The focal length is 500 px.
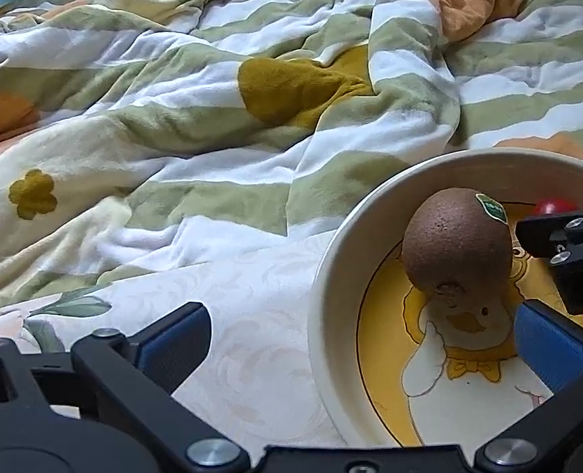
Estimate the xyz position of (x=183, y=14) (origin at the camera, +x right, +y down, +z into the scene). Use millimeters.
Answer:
(-201, -384, 815)

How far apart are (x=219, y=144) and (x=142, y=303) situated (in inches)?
14.37

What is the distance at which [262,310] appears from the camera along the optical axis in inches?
10.19

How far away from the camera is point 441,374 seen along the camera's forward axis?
215 millimetres

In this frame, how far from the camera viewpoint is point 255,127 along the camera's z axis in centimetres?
60.3

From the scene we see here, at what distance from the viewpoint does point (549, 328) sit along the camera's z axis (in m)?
0.11

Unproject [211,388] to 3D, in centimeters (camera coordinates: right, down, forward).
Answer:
(-4.0, 7.4, 23.7)

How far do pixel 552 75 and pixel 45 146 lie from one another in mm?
691

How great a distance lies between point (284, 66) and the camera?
602mm

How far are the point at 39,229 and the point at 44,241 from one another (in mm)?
22

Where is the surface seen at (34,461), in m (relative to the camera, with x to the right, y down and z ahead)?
(-0.037, 0.032, 0.059)

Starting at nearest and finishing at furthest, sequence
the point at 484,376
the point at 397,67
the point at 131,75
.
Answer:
the point at 484,376 < the point at 397,67 < the point at 131,75

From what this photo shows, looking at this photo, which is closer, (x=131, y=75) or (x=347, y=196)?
(x=347, y=196)

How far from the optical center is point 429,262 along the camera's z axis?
0.702 feet

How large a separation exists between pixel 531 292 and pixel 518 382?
0.163 feet

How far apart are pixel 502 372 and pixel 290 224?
0.976ft

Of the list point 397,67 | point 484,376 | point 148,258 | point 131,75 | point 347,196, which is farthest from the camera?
point 131,75

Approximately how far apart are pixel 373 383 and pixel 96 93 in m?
0.64

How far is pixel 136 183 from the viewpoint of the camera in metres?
0.59

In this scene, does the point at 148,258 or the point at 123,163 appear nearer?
the point at 148,258

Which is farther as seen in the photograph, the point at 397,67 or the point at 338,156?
the point at 397,67

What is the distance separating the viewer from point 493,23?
27.51 inches

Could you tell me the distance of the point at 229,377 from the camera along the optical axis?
239 mm
